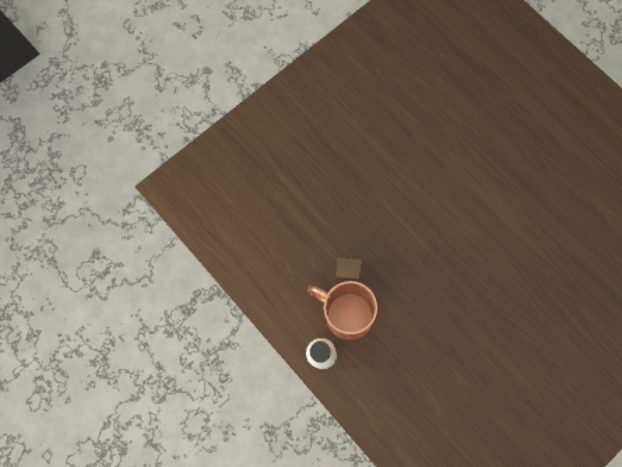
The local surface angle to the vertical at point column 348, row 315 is 90 degrees.
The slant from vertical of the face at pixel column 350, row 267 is 90 degrees.
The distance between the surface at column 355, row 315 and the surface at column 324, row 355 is 0.13 m.
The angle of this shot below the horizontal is 74 degrees.
